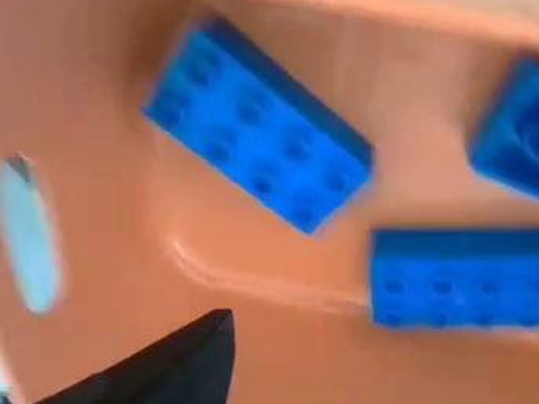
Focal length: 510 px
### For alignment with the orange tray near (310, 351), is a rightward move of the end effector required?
No

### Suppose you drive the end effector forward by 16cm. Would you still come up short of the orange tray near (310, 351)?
No

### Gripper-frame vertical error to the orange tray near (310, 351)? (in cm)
4.9cm down

